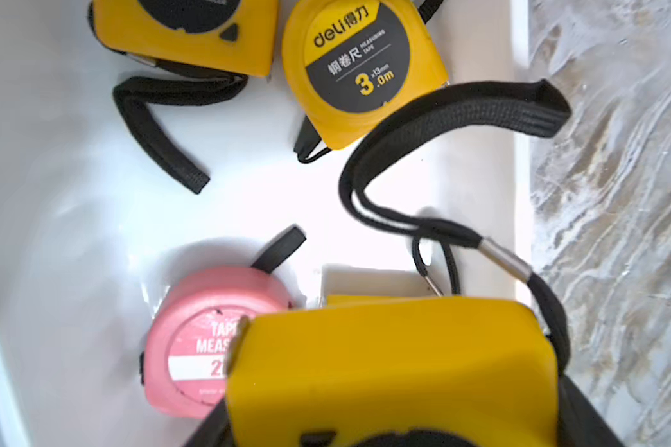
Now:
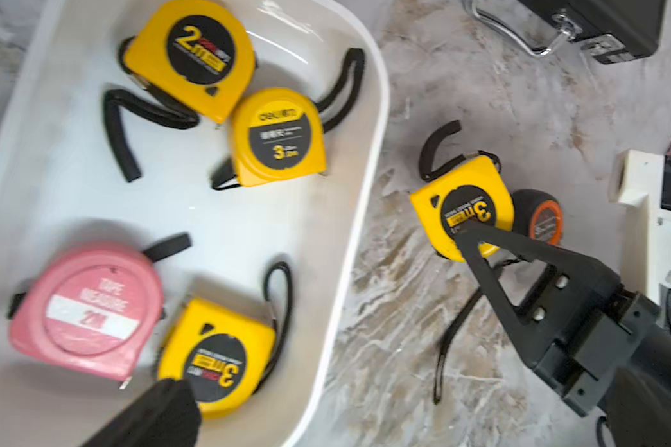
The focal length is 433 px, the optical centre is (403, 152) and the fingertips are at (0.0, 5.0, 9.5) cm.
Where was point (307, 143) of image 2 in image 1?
[405, 50]
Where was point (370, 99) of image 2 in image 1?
out of view
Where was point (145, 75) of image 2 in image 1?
[134, 50]
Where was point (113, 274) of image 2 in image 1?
[220, 316]
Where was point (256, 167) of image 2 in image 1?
[340, 119]
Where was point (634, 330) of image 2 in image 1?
out of view
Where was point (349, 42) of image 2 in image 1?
out of view
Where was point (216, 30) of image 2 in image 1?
out of view
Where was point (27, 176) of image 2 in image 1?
[73, 235]
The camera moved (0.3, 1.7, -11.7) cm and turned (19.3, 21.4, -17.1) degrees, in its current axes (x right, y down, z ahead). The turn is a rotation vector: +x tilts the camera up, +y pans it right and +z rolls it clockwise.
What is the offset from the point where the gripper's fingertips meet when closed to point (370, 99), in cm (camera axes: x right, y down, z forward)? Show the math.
Same point in image 1: out of view, so can't triangulate
Depth by eye ≈ 26.5 cm
Right of the camera ≈ -2.0 cm
Down from the camera ≈ -3.0 cm
Offset = (right, down, depth) - fingertips = (-2.0, -3.0, 26.5) - (0.0, 5.0, 9.5) = (-2.0, -8.0, 17.0) cm
Would the fingertips close on that exact spot? no
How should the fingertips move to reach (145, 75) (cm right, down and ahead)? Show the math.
Same point in image 1: (134, 50)
Lens distortion: small
Without the rotation = (134, 50) rotated by (-19.3, -21.4, 17.1) degrees = (-100, 62)
Shift in x = -100 - 145 = -245 px
Pixels from centre = -100 - 403 = -503 px
Depth = (focal length × move right - pixels from centre × move ahead) / shift = (433 × 0.3 - (-503) × (-11.7)) / (-245) = (129.9 - 5885.1) / (-245) = -5755.2 / (-245) = 23.5 cm
Right of the camera ≈ -14.0 cm
Down from the camera ≈ -3.9 cm
Offset = (right, down, depth) - fingertips = (-14.0, -3.9, 23.5) - (0.0, 5.0, 9.5) = (-14.0, -8.9, 14.0) cm
Would the fingertips close on that exact spot? no
